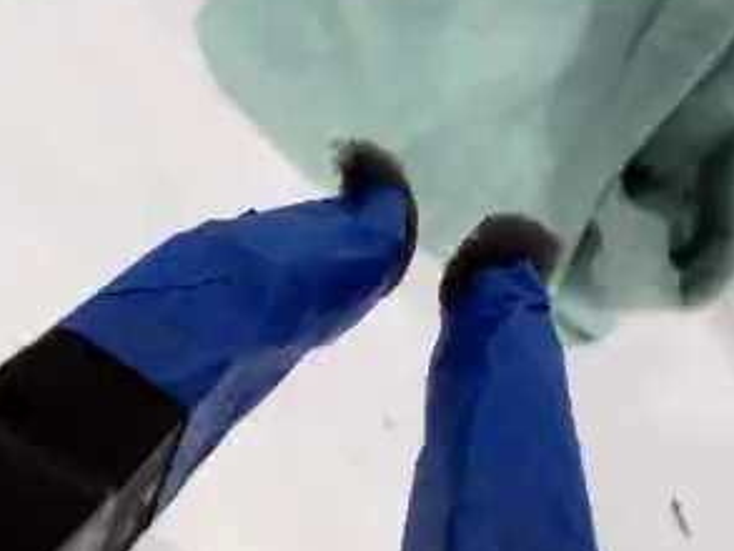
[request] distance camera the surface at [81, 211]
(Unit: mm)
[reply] 531 millimeters
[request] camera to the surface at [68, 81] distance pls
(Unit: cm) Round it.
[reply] 53 centimeters
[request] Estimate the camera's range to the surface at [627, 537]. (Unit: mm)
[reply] 363 millimeters
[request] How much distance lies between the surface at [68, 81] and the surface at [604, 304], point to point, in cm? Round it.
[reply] 28 centimeters
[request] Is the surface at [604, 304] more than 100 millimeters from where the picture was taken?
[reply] Yes
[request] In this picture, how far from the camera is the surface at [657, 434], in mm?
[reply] 354 millimeters
